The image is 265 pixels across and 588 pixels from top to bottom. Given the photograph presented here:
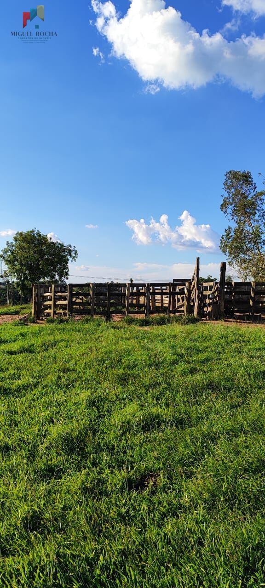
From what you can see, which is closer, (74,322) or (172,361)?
(172,361)

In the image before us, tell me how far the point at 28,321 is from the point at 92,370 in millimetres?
12171

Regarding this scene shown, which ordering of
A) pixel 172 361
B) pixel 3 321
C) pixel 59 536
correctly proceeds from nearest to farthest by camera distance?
pixel 59 536
pixel 172 361
pixel 3 321

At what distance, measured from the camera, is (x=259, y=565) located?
87.1 inches

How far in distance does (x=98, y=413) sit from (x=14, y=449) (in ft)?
4.08

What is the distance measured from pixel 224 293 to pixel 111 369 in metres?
12.6

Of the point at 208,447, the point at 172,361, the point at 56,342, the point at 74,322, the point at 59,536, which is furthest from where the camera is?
the point at 74,322

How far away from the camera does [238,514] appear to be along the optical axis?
270cm

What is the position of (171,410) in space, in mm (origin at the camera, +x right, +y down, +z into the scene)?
(579, 1744, 4531)

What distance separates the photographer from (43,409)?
4.93 metres

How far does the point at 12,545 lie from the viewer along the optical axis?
8.74ft

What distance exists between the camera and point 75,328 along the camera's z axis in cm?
1177

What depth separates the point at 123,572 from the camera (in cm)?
232

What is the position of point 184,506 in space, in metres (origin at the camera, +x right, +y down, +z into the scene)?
(0.49, 2.00, 2.86)

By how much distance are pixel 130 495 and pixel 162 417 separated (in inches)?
55.4

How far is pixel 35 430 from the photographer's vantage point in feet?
14.2

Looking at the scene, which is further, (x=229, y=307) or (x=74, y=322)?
(x=229, y=307)

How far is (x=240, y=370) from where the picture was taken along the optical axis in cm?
595

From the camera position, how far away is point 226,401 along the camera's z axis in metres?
4.78

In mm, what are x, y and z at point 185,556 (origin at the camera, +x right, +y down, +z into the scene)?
(411, 2032, 2355)

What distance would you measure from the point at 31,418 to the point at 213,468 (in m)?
2.84

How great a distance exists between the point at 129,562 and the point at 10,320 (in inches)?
668

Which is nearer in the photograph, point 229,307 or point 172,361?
point 172,361
